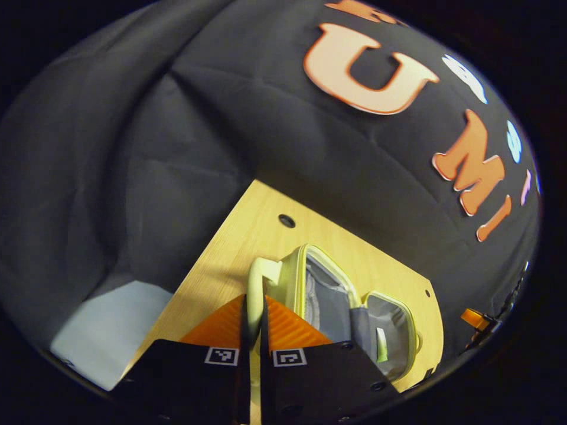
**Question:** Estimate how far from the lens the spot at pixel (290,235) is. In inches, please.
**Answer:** ~21.2 inches.

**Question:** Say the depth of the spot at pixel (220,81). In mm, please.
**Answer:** ~382 millimetres.

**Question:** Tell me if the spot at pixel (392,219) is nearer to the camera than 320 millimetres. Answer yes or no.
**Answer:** No.

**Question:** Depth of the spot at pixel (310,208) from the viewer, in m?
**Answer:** ~0.667 metres.

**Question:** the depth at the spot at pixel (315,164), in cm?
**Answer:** ~53.9 centimetres.

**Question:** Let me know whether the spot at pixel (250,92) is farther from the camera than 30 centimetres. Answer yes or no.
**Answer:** Yes.

